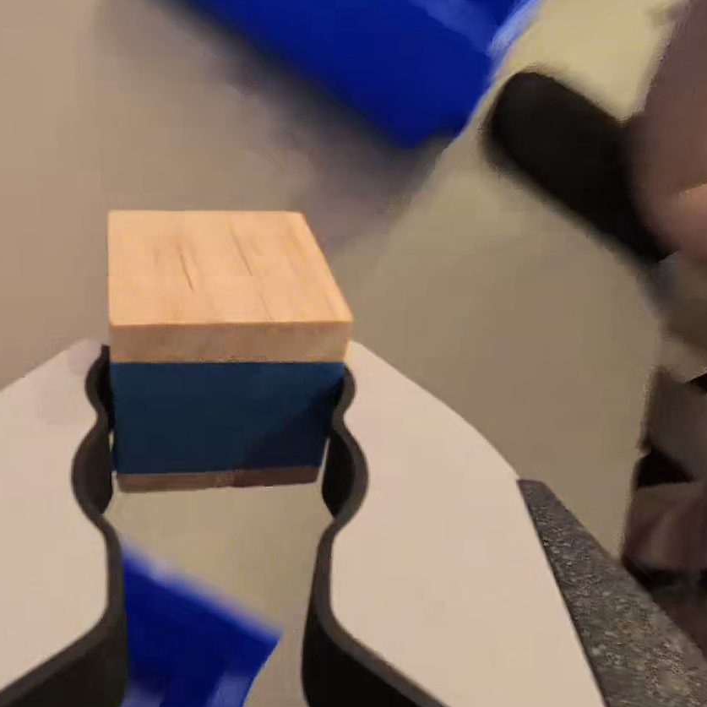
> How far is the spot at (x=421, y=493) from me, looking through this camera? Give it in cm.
9.3 cm
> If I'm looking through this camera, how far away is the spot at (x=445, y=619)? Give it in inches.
3.0 in
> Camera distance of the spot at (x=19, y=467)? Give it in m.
0.085 m
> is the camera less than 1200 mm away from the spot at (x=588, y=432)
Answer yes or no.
Yes
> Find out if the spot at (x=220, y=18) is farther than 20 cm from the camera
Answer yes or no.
Yes
